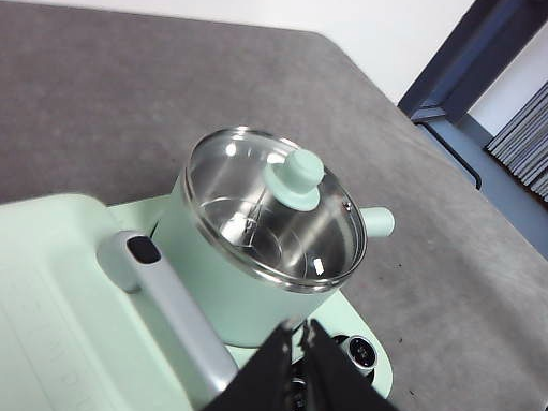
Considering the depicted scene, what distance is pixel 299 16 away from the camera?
1.022 metres

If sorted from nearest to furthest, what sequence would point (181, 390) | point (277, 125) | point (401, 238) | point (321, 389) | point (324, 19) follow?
point (321, 389) → point (181, 390) → point (401, 238) → point (277, 125) → point (324, 19)

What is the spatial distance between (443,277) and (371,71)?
0.836 meters

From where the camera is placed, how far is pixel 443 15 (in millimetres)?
1369

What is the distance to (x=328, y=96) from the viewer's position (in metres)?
0.906

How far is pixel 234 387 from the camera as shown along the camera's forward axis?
0.288ft

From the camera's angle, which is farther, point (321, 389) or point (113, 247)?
point (113, 247)

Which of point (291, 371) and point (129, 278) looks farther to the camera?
point (129, 278)

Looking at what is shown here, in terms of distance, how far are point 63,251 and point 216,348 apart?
0.125 meters

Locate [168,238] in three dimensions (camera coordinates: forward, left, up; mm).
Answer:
(368, 78, -25)

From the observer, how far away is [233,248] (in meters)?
0.323

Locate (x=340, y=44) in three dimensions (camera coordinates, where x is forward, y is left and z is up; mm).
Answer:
(1185, -161, 389)

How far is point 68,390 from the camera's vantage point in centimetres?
27.4

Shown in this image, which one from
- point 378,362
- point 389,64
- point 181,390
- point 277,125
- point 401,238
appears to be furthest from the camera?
point 389,64

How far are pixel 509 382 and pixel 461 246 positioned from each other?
9.19 inches

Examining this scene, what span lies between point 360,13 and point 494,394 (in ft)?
2.908

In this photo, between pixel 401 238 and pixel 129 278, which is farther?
pixel 401 238

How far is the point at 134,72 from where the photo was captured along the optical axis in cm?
66.0

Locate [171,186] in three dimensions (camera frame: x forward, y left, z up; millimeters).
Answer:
(549, 114, 21)

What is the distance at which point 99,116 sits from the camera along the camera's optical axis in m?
0.570

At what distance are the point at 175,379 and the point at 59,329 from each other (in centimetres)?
7.4

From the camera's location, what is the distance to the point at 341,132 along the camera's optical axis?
2.731 feet
